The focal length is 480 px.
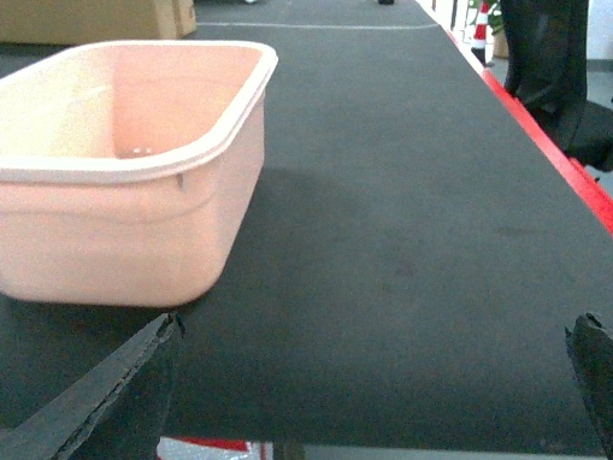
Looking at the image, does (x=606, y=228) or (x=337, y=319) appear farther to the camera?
(x=606, y=228)

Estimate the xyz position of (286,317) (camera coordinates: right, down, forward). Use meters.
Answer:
(-0.016, 0.071, 0.394)

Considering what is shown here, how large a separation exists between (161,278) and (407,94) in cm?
66.8

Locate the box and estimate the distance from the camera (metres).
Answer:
[105, 210], 0.325 metres

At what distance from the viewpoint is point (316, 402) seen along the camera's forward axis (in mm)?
341

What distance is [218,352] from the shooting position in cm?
36.6

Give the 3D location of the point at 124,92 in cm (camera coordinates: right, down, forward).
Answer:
(-21.5, -16.4, 57.9)

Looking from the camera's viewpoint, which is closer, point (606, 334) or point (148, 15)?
point (606, 334)

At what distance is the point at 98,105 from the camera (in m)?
0.568

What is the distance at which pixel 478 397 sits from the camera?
33.4cm

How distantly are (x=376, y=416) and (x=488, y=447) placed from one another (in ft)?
0.255

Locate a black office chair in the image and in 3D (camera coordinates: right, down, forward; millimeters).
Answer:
[561,64], at (808, -526, 1478)

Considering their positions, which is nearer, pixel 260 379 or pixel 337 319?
pixel 260 379

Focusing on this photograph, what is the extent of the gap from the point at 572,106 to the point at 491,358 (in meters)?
1.479

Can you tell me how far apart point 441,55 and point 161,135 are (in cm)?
80.3

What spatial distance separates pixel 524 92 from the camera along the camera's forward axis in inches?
68.55

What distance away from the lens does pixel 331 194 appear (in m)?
0.564

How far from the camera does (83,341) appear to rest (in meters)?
0.378

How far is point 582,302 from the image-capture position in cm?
39.9
